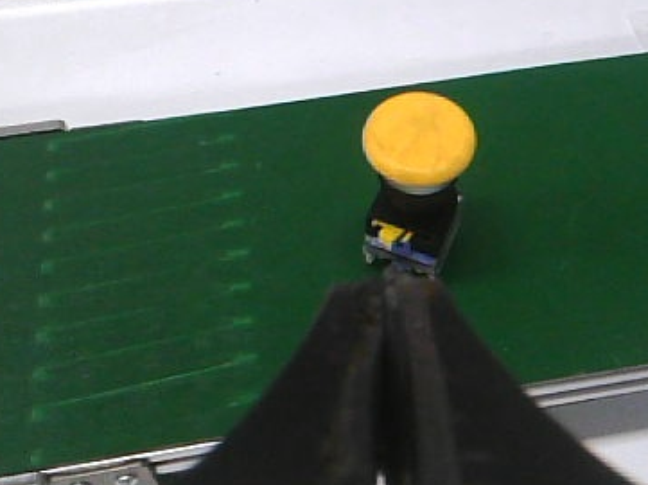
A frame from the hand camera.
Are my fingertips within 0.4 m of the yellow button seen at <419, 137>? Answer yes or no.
yes

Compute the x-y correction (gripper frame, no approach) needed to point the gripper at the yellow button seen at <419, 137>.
0.017 m to the right, then 0.032 m down

